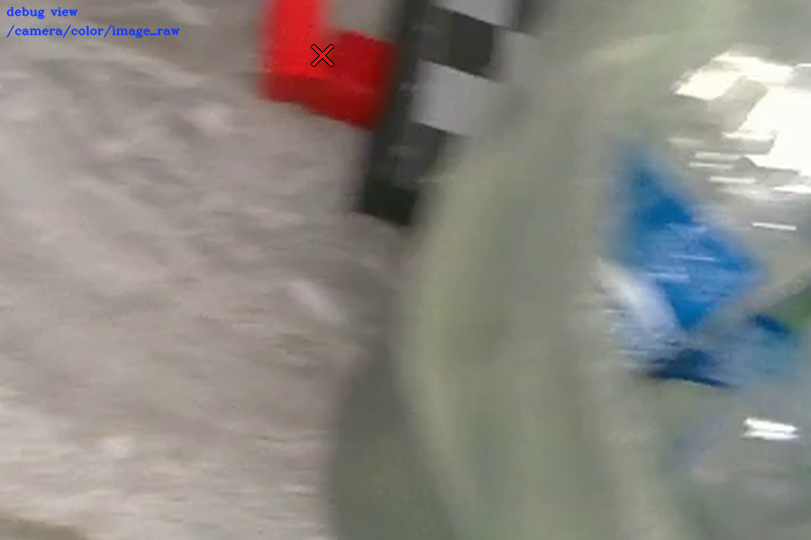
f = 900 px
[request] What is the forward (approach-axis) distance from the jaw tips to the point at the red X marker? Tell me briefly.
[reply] 0.390 m more.
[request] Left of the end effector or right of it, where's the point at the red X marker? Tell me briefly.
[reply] Looks like left.
